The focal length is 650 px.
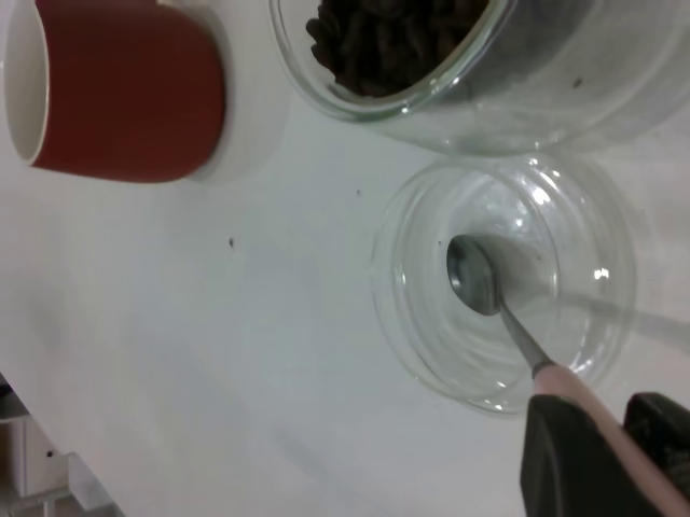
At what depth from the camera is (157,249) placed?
428 millimetres

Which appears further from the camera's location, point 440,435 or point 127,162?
point 127,162

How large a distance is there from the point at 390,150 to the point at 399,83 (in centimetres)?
11.0

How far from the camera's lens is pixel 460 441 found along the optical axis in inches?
9.50

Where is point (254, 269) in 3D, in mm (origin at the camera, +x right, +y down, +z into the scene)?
(-44, 3, 341)

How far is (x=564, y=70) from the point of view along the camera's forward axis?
198mm

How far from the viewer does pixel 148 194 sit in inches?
17.06

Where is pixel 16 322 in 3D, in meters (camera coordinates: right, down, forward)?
(-0.349, 0.063, 0.717)

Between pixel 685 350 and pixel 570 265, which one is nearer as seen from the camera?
pixel 685 350

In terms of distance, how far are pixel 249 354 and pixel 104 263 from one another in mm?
208

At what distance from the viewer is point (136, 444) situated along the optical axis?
0.482 metres

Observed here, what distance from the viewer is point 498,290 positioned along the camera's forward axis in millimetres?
218

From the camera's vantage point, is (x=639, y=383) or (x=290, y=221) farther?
(x=290, y=221)

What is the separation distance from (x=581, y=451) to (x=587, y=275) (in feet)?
0.353

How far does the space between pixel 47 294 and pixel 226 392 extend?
330 millimetres

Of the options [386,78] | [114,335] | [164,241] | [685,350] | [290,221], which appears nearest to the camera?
[386,78]

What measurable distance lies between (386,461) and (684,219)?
15.4 cm

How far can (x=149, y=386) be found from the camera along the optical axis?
1.497ft

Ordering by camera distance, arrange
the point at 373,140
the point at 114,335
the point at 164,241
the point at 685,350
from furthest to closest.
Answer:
1. the point at 114,335
2. the point at 164,241
3. the point at 373,140
4. the point at 685,350

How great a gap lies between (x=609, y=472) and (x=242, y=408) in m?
0.286

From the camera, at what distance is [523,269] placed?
215 millimetres

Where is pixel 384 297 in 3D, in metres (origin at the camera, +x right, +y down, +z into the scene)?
(0.018, 0.014, 0.267)

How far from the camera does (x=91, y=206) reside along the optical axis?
515 mm
